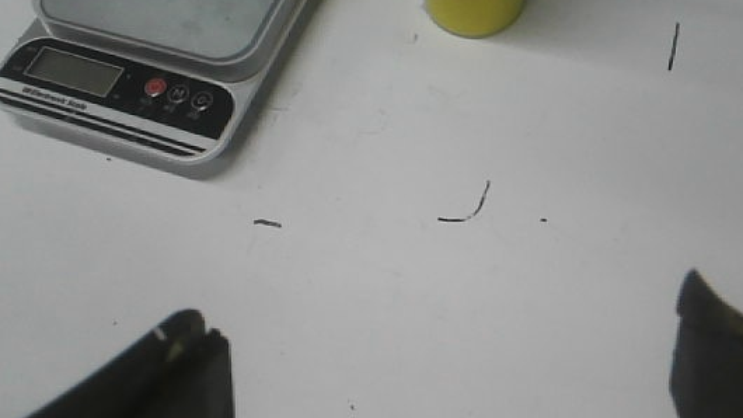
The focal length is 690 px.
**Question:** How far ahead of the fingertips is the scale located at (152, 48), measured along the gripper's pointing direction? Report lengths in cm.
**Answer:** 28.6cm

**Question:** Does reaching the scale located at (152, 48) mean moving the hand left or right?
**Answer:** left

